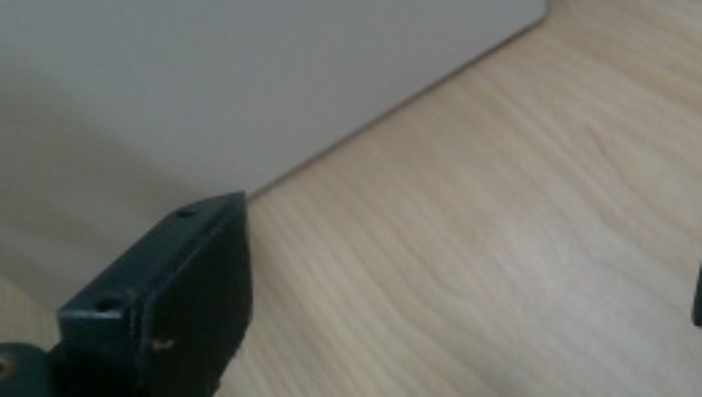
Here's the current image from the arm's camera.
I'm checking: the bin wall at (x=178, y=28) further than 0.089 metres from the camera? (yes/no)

yes

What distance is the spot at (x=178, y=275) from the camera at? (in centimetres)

Depth: 8 centimetres.

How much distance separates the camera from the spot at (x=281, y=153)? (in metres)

Maybe 0.27 metres.

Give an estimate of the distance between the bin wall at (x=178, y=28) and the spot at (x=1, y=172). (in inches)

Straight line: 3 inches.

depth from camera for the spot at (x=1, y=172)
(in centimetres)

22 centimetres or so.

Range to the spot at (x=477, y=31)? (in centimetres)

Somewhere near 29 centimetres.

